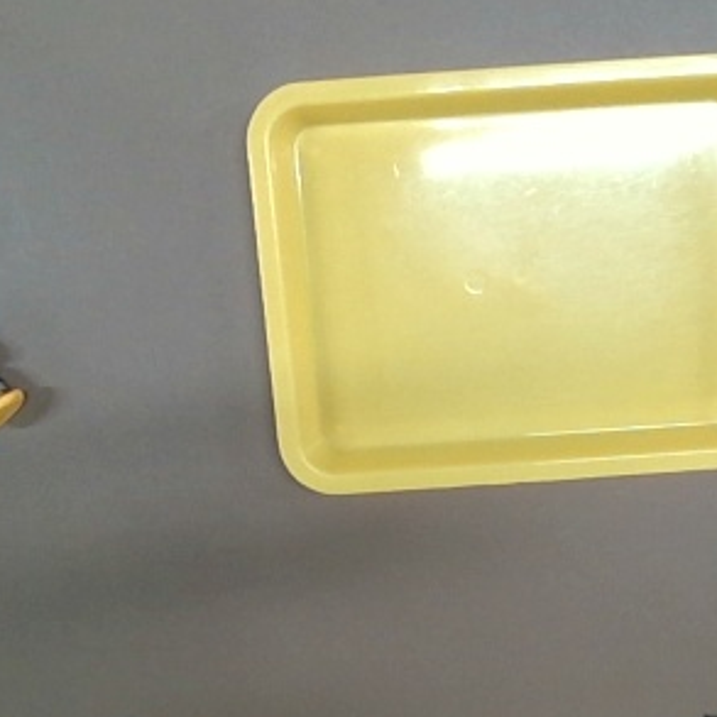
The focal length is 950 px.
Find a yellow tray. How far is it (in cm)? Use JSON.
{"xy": [522, 263], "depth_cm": 62.9}
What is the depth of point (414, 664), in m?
0.674
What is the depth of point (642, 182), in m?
0.621
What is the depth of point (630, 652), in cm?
67.2
